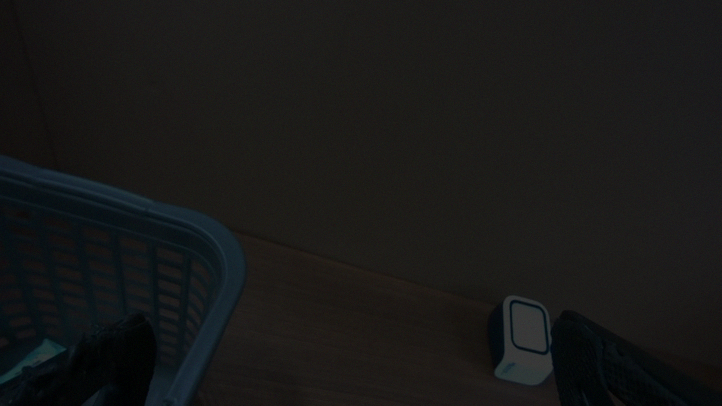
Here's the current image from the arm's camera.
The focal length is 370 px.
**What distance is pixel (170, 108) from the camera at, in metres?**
0.550

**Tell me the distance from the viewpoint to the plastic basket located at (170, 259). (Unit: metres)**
0.349

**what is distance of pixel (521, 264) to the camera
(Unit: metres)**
0.664

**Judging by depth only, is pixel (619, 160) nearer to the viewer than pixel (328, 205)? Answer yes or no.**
yes

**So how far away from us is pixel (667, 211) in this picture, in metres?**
0.555

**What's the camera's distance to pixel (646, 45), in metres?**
0.418

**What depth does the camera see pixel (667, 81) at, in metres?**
0.439

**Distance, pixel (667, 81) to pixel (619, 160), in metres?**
0.114

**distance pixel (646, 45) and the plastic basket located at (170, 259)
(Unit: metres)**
0.568

